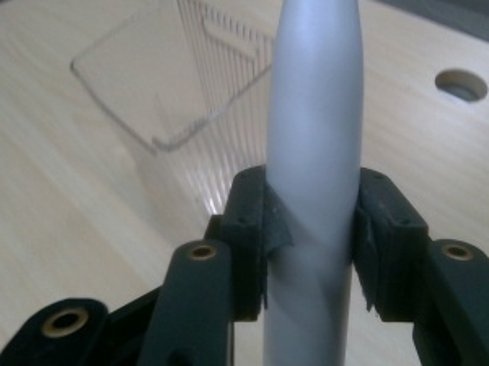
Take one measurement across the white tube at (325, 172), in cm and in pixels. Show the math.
Actual size: about 2.3 cm
Endpoints: (268, 169), (357, 174)
Size in pixels = sqrt((357 - 268)^2 + (174 - 169)^2) = 89 px
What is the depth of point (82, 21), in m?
0.439
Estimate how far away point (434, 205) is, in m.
0.274
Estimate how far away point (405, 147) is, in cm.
30.8
